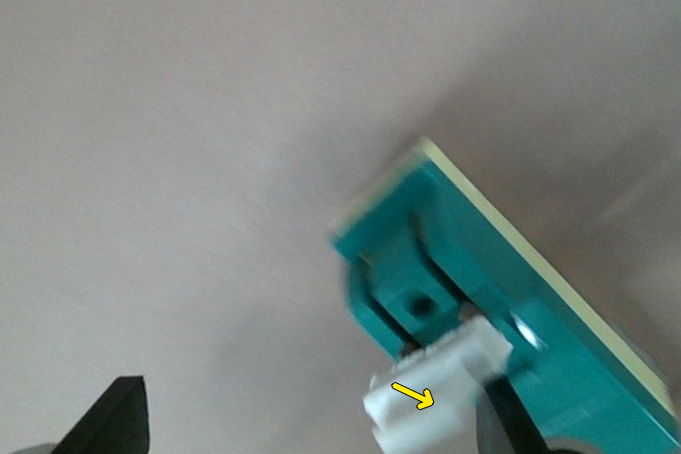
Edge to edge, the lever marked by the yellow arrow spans 2.3 centimetres.
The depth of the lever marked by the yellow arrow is 14.9 centimetres.
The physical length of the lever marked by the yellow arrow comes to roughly 4.6 centimetres.
